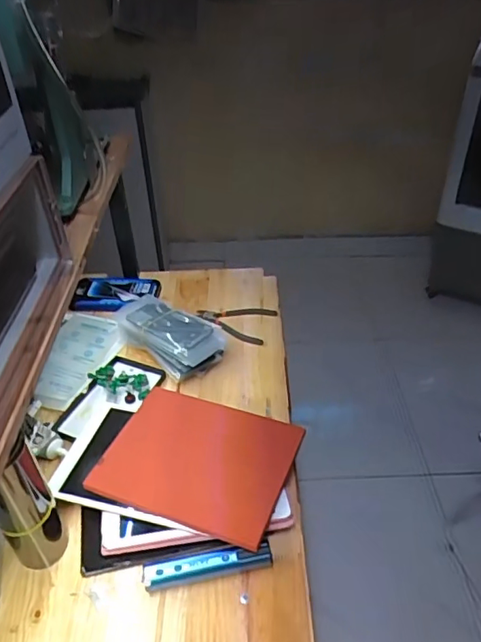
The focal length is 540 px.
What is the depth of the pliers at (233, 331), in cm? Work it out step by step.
Edge pixels: (197, 314), (278, 314)
True span parallel to the image plane ≈ 15.5 cm
Apparent span = 278 - 197 = 81 px
Distance = focal length * true span / apparent span = 540 * 15.5 / 81 = 103.3 cm
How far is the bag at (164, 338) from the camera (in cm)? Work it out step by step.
Edge pixels: (130, 301), (212, 365)
True span parallel to the image plane ≈ 18.3 cm
Apparent span = sqrt((212 - 130)^2 + (365 - 301)^2) = 104 px
Distance = focal length * true span / apparent span = 540 * 18.3 / 104 = 95.0 cm
